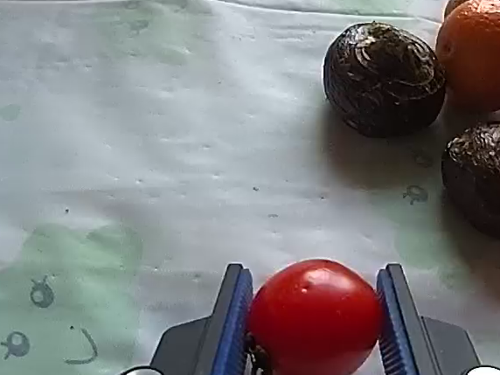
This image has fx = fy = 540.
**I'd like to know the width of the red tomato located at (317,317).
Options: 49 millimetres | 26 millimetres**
26 millimetres

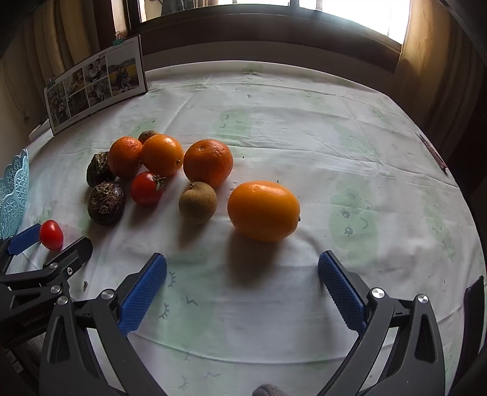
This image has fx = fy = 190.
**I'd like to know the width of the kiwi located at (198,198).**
26 millimetres

